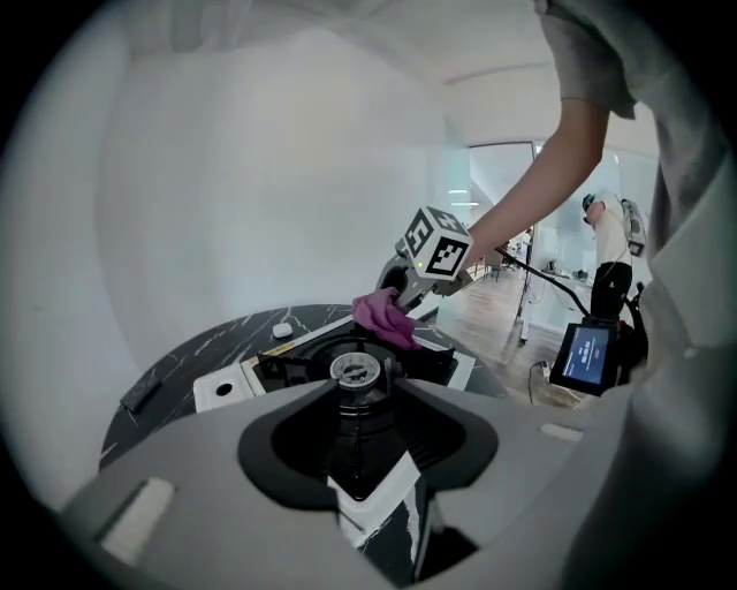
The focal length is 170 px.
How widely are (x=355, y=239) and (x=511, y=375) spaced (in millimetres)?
1652

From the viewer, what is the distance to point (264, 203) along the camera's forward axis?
0.660 meters

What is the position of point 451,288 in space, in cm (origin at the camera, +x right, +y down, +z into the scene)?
(13.5, -1.1, 26.5)

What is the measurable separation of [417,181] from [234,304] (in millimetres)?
1529

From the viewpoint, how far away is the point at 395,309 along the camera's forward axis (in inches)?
10.97

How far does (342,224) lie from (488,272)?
14.255 feet

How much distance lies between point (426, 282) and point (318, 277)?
30.93 inches

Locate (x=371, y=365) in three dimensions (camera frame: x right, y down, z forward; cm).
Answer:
(0.4, 9.2, 21.7)

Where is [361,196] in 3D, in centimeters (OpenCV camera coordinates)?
(-4.5, -60.4, 97.5)

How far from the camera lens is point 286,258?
2.619 ft

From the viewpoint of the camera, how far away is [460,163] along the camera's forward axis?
1.601 meters

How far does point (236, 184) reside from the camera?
55.8cm

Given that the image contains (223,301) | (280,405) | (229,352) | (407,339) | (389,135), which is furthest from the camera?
(389,135)

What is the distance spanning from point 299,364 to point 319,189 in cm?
88.8

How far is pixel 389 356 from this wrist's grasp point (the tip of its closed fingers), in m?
0.142

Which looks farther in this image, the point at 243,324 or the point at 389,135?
the point at 389,135

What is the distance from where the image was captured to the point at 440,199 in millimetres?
1514

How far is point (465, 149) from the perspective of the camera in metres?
1.643

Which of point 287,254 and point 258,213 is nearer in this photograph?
point 258,213

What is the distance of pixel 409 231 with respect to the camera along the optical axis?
0.240 meters

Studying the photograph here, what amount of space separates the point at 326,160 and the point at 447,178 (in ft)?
4.485

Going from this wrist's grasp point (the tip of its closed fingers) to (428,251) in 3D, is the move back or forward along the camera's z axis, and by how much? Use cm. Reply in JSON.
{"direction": "forward", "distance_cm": 9.1}

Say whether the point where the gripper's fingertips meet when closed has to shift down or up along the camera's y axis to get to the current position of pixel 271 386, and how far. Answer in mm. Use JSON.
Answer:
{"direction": "down", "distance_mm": 59}

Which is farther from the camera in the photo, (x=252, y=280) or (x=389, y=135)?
(x=389, y=135)

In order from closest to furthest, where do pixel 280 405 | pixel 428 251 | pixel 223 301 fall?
pixel 280 405 < pixel 428 251 < pixel 223 301

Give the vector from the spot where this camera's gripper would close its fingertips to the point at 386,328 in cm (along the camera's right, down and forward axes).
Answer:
(2.0, -0.1, 15.6)

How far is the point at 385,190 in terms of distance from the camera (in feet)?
3.532
